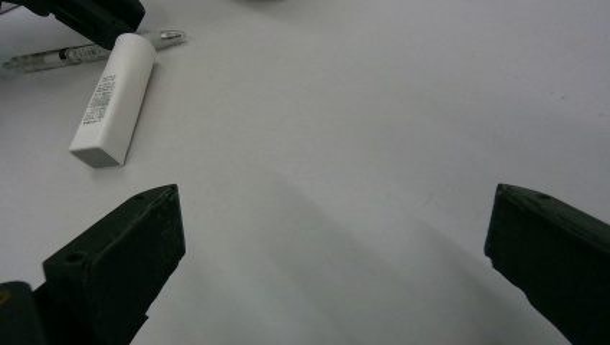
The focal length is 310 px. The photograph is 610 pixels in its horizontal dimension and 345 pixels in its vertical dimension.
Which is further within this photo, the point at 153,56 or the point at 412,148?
the point at 153,56

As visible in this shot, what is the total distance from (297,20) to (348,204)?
144mm

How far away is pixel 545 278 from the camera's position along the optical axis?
0.066 meters

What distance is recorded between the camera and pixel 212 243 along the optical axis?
136mm

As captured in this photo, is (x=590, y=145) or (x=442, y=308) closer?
(x=442, y=308)

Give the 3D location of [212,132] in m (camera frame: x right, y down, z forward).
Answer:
(-0.051, -0.022, 0.172)

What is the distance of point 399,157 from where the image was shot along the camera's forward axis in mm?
143

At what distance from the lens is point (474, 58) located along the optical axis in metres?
0.166

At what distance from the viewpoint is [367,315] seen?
11.1 centimetres

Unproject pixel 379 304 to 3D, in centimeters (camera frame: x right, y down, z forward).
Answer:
(2.7, 4.7, 11.2)

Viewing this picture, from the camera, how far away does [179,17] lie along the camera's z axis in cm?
24.5

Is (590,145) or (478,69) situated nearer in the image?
(590,145)

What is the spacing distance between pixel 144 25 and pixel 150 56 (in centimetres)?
6.8

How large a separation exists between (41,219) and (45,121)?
0.081m

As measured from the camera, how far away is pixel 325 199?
0.138m

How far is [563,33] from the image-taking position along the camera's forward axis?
164 mm

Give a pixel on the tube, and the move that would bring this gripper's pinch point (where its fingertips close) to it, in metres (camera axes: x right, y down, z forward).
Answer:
(114, 98), offset (-0.114, -0.047, 0.059)

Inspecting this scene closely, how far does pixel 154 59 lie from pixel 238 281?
166 mm
